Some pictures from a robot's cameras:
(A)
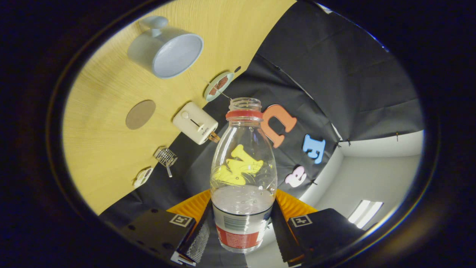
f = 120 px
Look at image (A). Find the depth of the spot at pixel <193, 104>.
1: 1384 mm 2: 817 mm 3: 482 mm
3
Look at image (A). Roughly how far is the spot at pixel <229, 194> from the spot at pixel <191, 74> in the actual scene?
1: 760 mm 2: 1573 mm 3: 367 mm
3
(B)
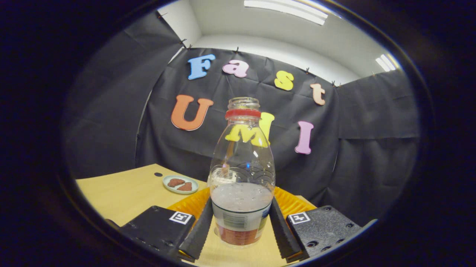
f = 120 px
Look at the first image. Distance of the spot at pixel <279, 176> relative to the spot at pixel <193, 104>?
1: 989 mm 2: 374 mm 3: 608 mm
1
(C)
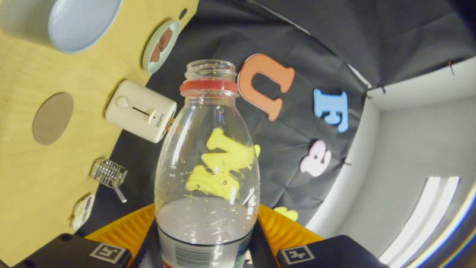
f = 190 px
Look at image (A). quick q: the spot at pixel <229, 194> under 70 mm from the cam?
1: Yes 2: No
2
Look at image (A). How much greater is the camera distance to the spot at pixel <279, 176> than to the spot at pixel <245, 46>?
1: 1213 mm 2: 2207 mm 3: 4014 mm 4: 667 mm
4
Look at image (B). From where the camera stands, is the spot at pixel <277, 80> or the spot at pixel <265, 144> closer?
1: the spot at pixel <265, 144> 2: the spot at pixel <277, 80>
1
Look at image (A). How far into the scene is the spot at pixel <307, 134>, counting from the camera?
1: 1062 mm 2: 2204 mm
1
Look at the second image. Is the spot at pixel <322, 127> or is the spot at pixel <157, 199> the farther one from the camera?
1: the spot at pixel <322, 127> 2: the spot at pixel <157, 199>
1
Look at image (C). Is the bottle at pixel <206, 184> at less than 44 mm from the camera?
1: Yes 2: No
2
